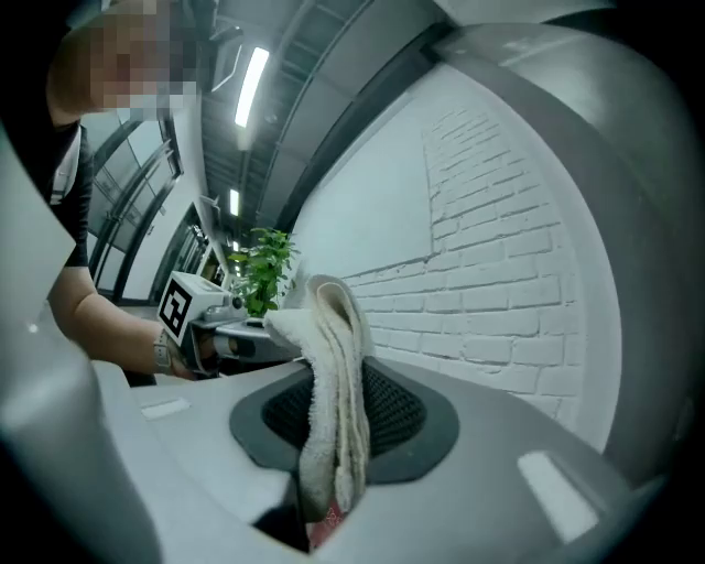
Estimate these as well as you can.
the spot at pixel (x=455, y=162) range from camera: 533 mm
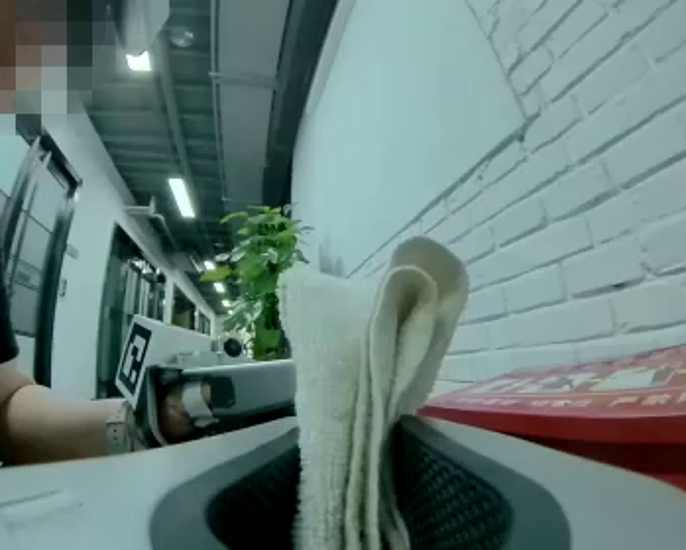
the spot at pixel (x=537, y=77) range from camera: 363 mm
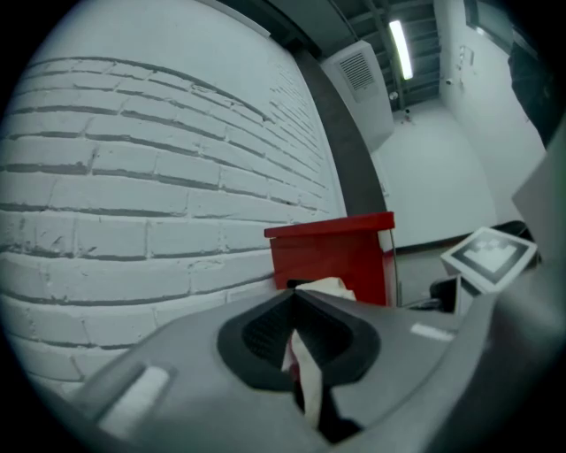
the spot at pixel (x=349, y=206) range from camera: 650 mm
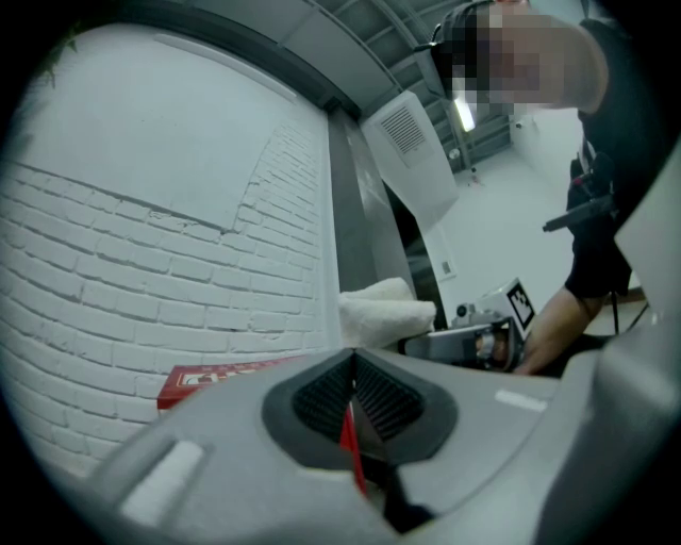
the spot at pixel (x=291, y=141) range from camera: 922 mm
